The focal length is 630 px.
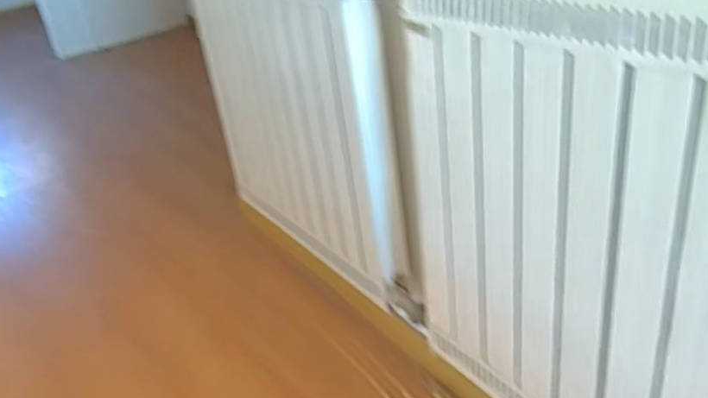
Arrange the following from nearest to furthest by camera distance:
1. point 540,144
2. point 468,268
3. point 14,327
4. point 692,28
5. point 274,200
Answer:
point 692,28
point 540,144
point 468,268
point 274,200
point 14,327

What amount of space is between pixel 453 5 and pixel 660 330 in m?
0.42

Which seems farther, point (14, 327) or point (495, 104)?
point (14, 327)

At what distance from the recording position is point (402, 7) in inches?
32.21

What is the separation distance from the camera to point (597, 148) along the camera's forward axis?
0.66 m

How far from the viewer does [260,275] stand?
1.62 meters

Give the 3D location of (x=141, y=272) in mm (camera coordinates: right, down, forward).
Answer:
(-611, 211, 1783)

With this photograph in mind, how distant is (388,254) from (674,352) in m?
0.57

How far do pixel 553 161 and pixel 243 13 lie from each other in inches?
30.94

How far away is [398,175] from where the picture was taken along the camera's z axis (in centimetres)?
111.5

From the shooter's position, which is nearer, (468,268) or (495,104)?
(495,104)

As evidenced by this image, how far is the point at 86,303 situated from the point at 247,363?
615mm

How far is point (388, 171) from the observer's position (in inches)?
43.60

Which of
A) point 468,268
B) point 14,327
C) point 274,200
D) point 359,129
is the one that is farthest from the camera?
point 14,327

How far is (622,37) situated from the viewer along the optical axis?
1.929ft

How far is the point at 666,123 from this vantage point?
58.9 centimetres

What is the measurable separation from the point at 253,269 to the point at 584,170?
1.12m

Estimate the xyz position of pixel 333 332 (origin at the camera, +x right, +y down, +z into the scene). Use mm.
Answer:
(-46, 295, 1398)

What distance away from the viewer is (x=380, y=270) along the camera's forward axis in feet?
3.91

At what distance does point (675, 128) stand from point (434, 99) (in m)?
0.33

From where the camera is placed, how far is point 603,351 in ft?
2.54

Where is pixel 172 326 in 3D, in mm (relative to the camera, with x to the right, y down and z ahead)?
(-446, 313, 1531)

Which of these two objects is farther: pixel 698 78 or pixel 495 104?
pixel 495 104
